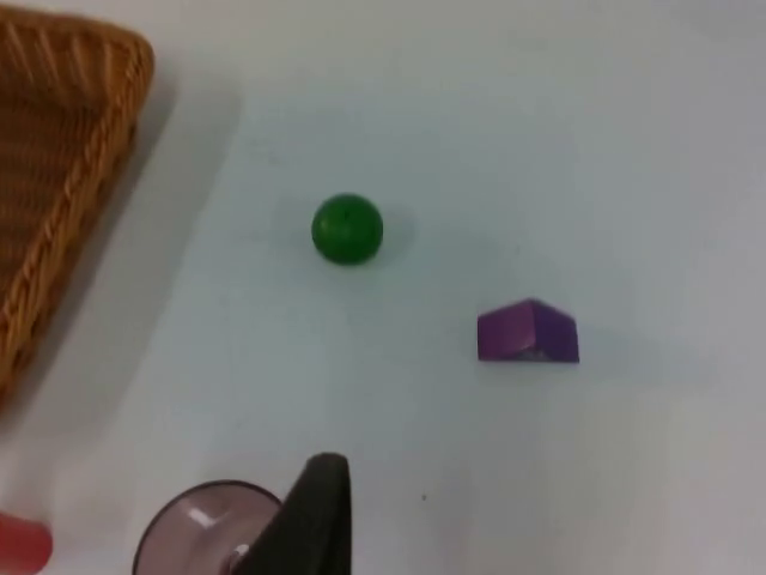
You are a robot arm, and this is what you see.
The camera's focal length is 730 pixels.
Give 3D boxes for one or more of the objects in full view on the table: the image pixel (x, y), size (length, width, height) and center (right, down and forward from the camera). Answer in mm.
1. purple triangular block: [527, 330], [57, 32, 35], [86, 28, 423] mm
2. green ball: [346, 229], [42, 34, 39], [-22, -31, 454] mm

